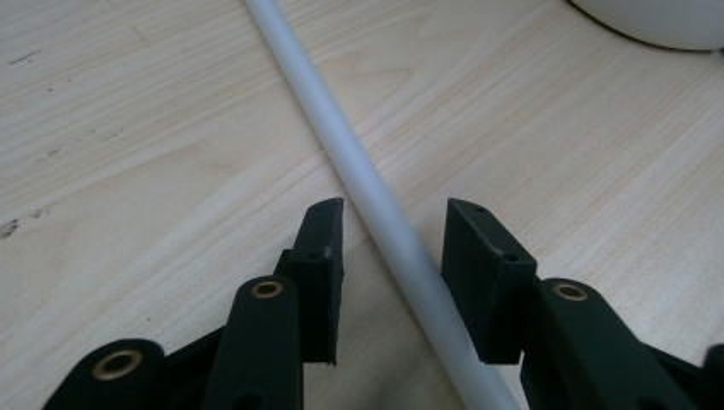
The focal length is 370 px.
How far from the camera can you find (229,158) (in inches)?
5.23

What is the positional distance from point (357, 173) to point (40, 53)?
0.151m

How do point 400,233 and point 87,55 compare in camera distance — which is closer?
point 400,233

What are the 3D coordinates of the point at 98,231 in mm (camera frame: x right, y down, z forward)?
(-85, 8, 119)

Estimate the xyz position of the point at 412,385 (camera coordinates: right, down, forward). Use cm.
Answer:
(1.3, 4.8, 9.8)

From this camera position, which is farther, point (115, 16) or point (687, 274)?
point (115, 16)

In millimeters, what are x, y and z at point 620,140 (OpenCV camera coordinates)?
(97, -24, 137)

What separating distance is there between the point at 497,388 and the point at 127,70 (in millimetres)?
176

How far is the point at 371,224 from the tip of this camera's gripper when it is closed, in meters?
0.008

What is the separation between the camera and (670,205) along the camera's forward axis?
0.407ft

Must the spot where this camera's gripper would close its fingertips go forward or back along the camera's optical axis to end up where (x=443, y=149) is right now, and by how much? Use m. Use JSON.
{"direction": "forward", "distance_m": 0.022}

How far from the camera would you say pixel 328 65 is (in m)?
0.156

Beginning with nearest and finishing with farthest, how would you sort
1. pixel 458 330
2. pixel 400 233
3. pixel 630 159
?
pixel 458 330, pixel 400 233, pixel 630 159

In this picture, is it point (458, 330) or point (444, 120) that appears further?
point (444, 120)

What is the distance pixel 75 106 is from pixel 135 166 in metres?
0.042

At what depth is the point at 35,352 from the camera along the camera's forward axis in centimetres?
10.1

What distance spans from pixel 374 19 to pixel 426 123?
0.065 m

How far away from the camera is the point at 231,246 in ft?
0.383

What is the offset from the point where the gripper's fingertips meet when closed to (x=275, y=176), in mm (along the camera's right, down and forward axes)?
(-40, -17, 16)

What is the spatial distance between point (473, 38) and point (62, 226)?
175mm

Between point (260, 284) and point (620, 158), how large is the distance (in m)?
0.134

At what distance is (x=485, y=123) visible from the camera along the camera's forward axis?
5.57 inches

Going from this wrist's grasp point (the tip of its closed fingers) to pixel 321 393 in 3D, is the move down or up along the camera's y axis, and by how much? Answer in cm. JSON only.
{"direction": "down", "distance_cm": 4.2}

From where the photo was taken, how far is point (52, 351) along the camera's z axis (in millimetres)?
101

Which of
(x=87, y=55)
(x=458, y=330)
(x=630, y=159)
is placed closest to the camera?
(x=458, y=330)

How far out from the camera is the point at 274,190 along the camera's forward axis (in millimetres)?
127

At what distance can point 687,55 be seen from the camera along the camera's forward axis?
160 mm
